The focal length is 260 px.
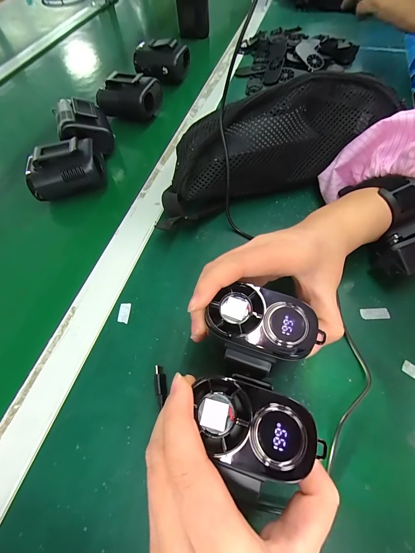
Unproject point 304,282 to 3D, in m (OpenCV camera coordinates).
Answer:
(0.067, 0.004, 0.176)

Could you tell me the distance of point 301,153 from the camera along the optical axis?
28.0 cm

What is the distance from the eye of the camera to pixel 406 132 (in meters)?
0.232

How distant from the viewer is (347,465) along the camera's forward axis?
0.181 m

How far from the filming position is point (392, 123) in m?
0.232

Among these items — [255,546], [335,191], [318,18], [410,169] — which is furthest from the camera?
[318,18]

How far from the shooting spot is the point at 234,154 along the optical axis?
25.8cm

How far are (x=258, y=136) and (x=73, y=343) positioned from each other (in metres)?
0.264

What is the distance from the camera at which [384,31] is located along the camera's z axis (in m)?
0.470

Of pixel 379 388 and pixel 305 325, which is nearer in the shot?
pixel 305 325

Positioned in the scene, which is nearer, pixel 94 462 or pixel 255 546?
pixel 255 546

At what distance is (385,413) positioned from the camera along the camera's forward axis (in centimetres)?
19.7

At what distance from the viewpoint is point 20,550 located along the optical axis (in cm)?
16.5

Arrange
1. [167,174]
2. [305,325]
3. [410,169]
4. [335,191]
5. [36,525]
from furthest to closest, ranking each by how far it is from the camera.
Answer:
[167,174] > [335,191] > [410,169] > [36,525] > [305,325]

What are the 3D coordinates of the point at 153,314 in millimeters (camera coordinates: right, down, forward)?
(-51, 36, 241)

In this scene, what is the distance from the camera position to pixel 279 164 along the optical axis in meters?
0.277

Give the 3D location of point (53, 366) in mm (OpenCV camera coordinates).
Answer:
(-134, 78, 221)

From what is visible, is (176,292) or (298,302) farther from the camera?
(176,292)

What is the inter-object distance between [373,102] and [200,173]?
193 millimetres

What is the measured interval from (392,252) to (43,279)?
2.656 feet

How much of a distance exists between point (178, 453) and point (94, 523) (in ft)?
0.422

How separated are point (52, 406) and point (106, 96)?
41.6cm

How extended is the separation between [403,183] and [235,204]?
15.5 cm
